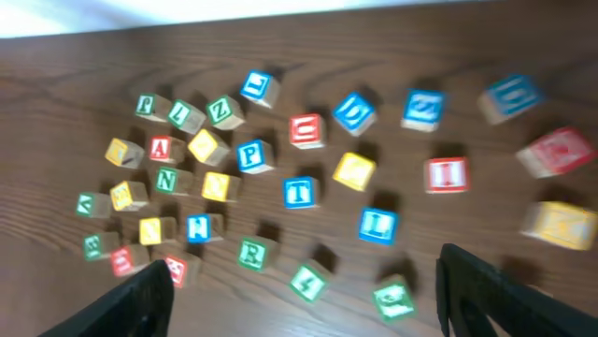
### Which way could the yellow block located at column 356, row 168 slide in the image and risk hitting the green-framed cube located at column 225, row 112, right or left?
left

### If paper is unrolled rightward across the image from beyond both, which of the green-framed cube located at column 225, row 112 or the yellow block located at column 356, row 168 vanishes under it first?
the green-framed cube

